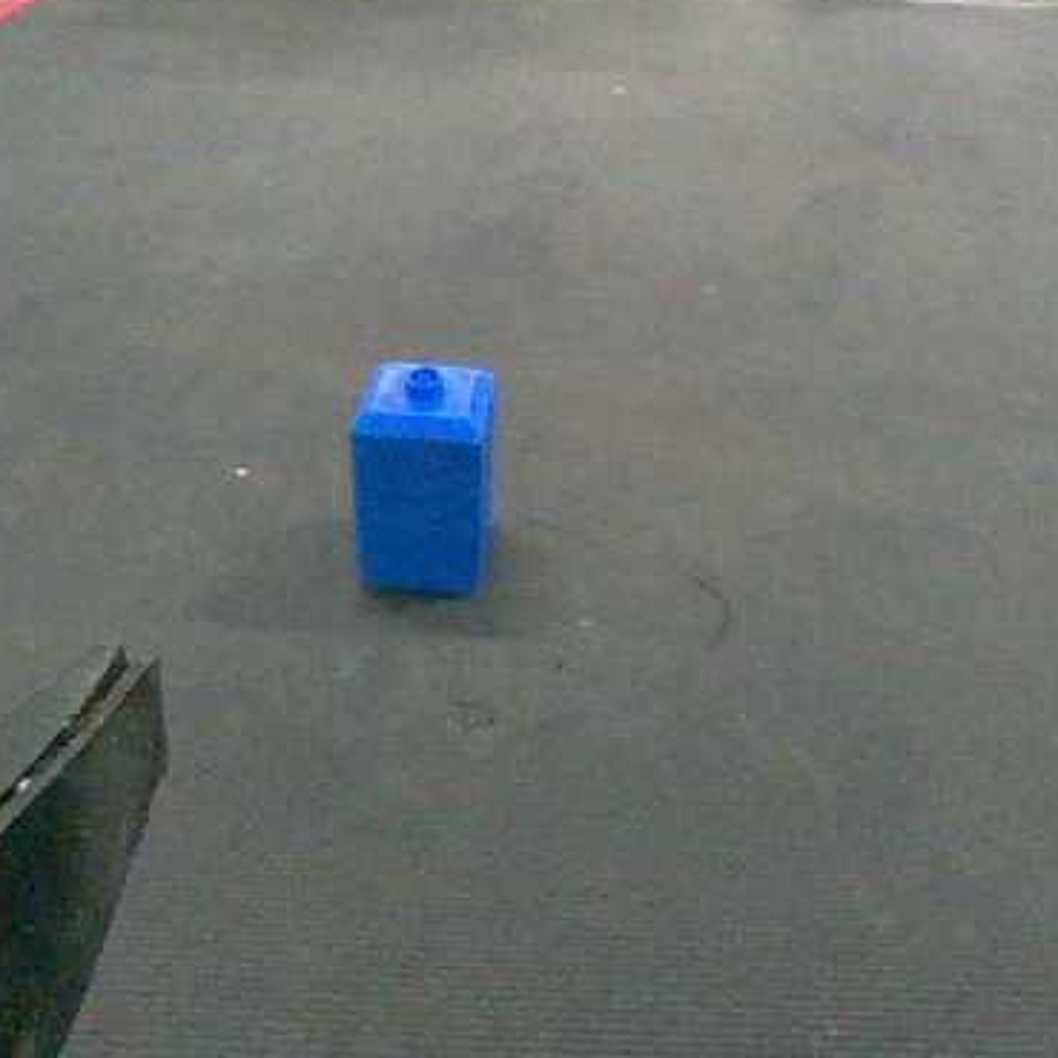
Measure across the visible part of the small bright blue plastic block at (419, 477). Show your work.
True size ≈ 4.8 cm
Endpoints: (355, 476), (492, 480)
Apparent size = sqrt((492 - 355)^2 + (480 - 476)^2) = 137 px
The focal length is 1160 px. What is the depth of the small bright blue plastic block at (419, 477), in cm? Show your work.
Depth = focal length * true size / apparent size = 1160 * 4.8 / 137 = 40.6 cm
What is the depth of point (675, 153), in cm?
88.0
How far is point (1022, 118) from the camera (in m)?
1.006
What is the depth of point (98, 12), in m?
1.196
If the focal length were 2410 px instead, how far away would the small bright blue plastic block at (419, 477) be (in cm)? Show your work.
Depth = focal length * true size / apparent size = 2410 * 4.8 / 137 = 84.4 cm
